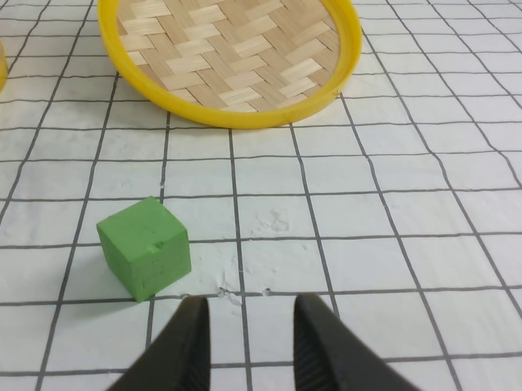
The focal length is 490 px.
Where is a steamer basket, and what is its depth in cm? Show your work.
Location: (241, 63)
Endpoints: (114, 64), (355, 64)
Size in pixels = 355 − 114 = 241 px
Actual size ≈ 19.8 cm
Depth = focal length × actual size / size in pixels = 490 × 19.8 / 241 = 40.3 cm
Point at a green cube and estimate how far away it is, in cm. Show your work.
Location: (144, 240)
Endpoints: (124, 209), (169, 284)
Size in pixels = √((169 − 124)² + (284 − 209)²) = 87 px
Actual size ≈ 4.6 cm
Depth = focal length × actual size / size in pixels = 490 × 4.6 / 87 = 25.9 cm
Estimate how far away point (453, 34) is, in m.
0.506
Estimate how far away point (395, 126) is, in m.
0.383
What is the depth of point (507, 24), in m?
0.526
